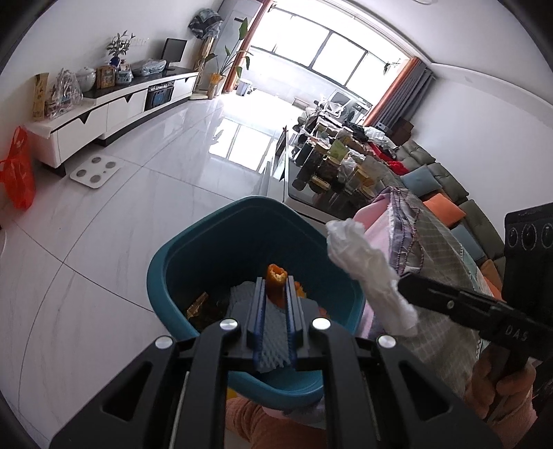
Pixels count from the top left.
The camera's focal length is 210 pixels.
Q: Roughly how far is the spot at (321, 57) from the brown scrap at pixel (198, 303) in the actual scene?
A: about 15.9 feet
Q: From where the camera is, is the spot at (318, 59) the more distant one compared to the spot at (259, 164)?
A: yes
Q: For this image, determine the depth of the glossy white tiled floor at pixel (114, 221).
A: about 2.6 feet
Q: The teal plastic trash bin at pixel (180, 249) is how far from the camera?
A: about 0.6 feet
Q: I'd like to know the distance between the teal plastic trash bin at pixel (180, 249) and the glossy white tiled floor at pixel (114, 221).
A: about 3.0 feet
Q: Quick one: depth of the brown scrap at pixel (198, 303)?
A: about 1.1 feet
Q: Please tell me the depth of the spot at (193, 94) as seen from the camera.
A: about 7.0 feet
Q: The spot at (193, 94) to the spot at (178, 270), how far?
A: about 9.2 feet
